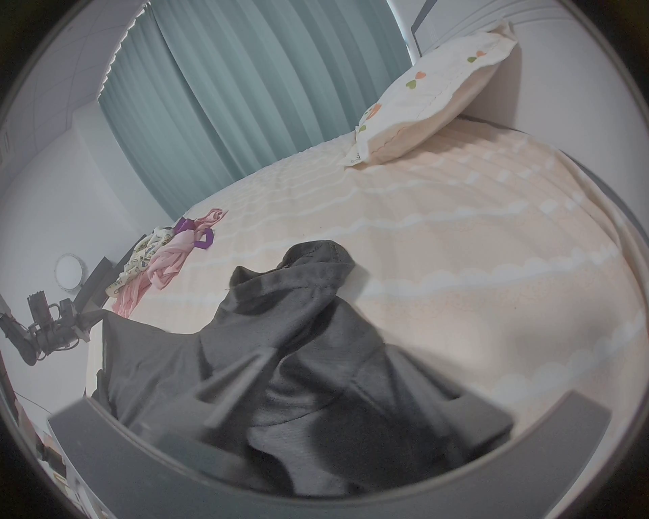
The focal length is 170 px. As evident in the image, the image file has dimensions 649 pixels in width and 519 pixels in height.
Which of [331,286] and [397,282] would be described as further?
[331,286]

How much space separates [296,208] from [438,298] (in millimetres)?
240

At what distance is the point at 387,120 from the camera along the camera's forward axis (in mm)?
248

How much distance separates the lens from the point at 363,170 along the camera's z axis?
28.4 centimetres

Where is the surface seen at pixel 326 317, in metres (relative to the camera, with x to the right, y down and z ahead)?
(0.002, 0.047, 0.139)

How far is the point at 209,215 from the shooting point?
473 millimetres

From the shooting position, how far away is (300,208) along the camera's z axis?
0.270 meters

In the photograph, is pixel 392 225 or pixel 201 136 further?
pixel 201 136

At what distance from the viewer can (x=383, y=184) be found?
0.741 feet

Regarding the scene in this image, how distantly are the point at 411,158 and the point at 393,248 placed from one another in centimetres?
22.4

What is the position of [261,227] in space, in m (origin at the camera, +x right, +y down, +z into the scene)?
(-0.105, -0.054, 0.284)

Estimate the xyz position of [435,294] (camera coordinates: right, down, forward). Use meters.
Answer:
(0.075, 0.024, 0.104)

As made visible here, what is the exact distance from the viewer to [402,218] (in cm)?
16.6

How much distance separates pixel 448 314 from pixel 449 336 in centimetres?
1.5

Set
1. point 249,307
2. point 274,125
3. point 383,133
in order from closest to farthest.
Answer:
point 249,307 < point 383,133 < point 274,125

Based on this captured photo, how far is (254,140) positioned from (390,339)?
1584 millimetres

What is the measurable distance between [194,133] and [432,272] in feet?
6.358

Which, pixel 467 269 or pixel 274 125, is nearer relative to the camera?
pixel 467 269

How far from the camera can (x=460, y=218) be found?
0.139 metres

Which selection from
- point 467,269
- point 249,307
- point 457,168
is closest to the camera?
point 467,269

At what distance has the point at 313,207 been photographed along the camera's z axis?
252 mm

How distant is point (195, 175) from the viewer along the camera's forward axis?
1443 millimetres

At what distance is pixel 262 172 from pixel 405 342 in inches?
38.82
